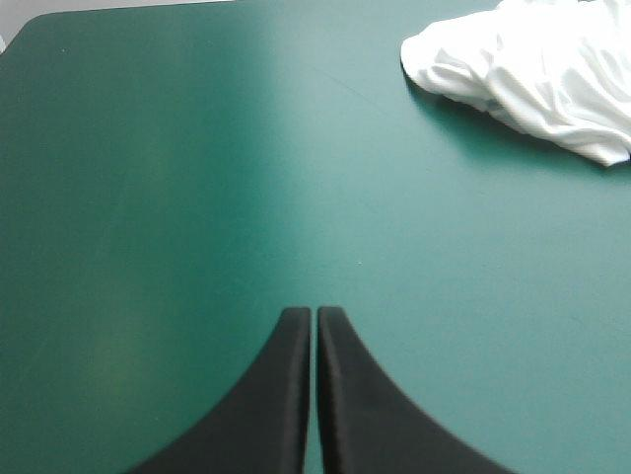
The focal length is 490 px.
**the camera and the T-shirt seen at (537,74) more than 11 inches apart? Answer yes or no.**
Yes

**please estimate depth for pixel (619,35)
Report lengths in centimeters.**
45.1 centimeters

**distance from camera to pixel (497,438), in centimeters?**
25.6 centimeters

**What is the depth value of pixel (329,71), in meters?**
0.523 meters

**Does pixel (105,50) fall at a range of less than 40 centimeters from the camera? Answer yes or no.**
No

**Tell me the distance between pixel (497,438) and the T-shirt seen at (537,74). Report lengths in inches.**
11.9 inches

